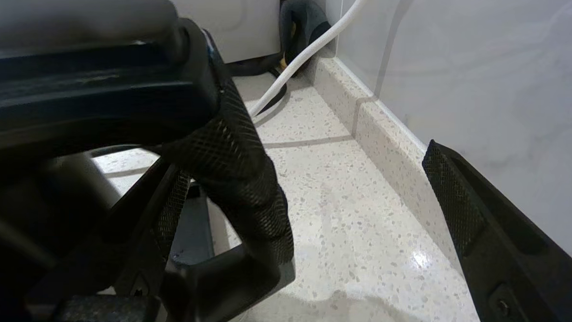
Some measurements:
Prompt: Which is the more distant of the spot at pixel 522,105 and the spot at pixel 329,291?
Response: The spot at pixel 329,291.

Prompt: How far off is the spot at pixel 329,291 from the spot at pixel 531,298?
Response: 6.3 inches.

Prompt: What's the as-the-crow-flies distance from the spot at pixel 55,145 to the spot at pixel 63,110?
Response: 0.3 inches.

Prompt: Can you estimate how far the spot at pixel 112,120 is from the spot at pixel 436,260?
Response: 9.1 inches.

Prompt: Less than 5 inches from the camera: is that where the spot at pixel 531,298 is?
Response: Yep.

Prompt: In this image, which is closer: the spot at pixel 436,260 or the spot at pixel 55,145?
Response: The spot at pixel 55,145.

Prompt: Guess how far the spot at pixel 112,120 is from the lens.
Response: 2.6 inches.

